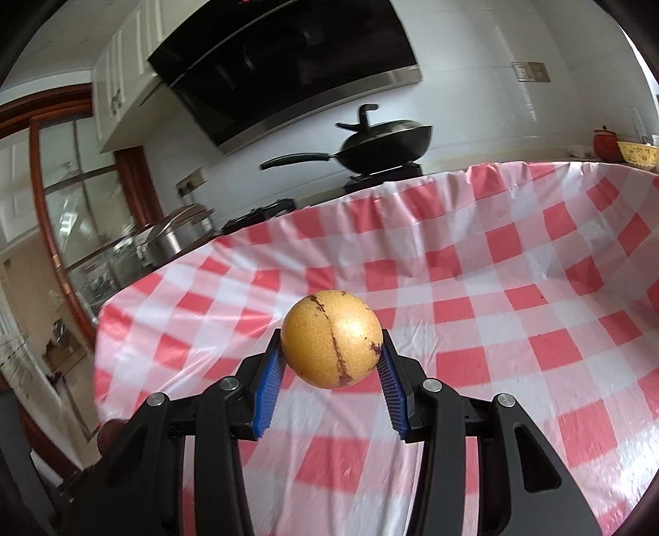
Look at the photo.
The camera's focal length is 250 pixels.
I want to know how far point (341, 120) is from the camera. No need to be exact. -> Approx. 87 centimeters.
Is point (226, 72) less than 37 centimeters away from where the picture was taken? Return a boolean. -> False
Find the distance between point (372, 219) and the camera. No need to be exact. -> Approx. 40 centimeters.
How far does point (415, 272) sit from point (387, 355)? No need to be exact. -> Approx. 34 centimeters.
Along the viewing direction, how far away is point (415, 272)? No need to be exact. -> Approx. 41 centimeters.
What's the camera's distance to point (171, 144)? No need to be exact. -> Approx. 114 centimeters.
